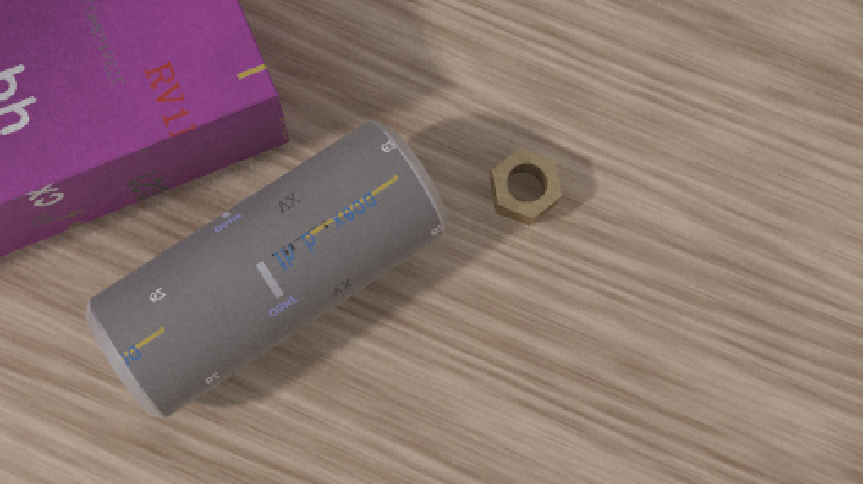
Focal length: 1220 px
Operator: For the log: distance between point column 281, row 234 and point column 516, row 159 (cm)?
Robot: 10.7
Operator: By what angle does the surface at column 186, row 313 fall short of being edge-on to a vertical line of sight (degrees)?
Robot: 82
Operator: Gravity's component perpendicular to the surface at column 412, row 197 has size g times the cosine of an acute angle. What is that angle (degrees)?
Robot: 28
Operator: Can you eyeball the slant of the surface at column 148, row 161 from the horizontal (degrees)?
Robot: 90
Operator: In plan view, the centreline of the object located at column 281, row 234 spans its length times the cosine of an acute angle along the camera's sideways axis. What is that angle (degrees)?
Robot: 35
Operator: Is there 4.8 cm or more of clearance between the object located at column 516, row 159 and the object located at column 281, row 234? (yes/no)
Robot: no
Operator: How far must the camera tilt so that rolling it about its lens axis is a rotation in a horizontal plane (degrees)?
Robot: 13
